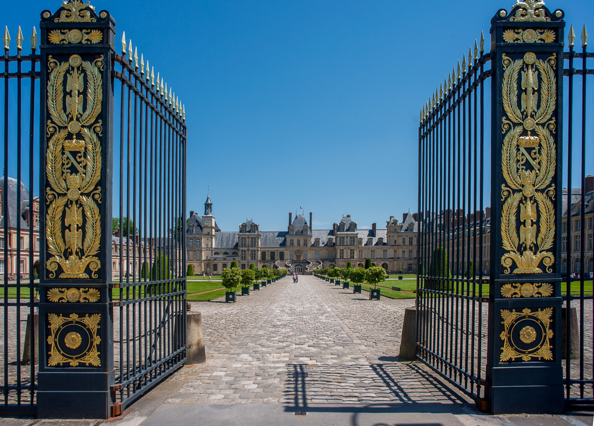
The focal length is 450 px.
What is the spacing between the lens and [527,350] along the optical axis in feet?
14.4

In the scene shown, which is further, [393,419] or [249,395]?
[249,395]

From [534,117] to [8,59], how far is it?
5258 millimetres

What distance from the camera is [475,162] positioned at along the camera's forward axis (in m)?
4.78

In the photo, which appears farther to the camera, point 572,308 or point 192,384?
point 572,308

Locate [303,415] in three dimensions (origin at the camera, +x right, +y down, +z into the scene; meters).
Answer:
(0.06, 1.91, 4.22)

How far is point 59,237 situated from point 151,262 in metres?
0.89

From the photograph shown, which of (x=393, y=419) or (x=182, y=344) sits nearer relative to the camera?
(x=393, y=419)

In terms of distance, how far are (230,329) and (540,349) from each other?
7335mm

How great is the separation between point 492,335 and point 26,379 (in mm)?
5654

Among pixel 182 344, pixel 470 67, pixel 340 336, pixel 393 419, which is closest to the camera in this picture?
pixel 393 419

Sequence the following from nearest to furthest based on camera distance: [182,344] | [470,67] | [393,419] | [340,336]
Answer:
[393,419] → [470,67] → [182,344] → [340,336]

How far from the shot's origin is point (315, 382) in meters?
5.52

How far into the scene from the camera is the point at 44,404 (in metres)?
4.21

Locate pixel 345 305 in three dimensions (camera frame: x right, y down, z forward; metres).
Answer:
(1.84, 3.54, 17.05)

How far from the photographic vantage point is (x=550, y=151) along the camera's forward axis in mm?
4465

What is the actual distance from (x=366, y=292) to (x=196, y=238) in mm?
58632

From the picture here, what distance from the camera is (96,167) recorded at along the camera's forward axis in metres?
4.36

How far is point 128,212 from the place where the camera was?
450cm

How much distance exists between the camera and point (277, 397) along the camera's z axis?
4.85 metres

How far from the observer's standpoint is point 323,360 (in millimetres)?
6840

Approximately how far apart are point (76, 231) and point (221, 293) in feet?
65.1

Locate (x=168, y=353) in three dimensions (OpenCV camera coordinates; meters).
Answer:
(-1.68, 1.83, 5.83)
